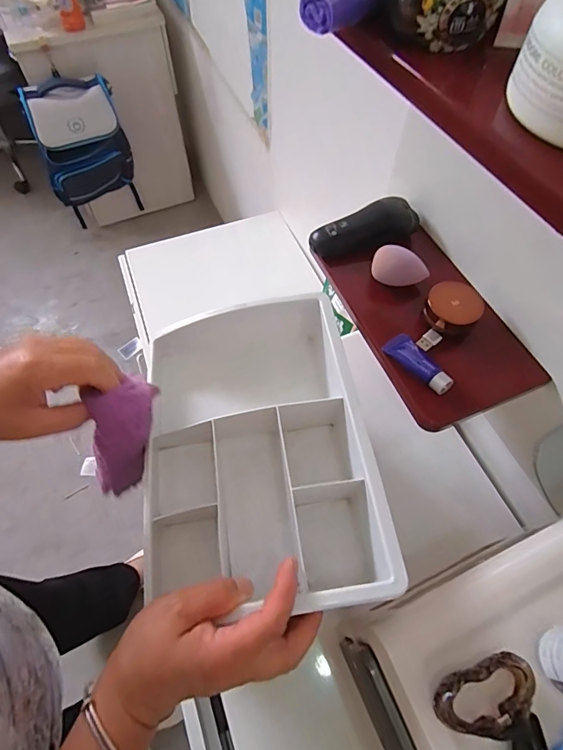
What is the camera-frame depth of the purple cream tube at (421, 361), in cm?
39.3
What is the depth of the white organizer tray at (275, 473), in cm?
40.1
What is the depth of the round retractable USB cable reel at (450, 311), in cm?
41.7
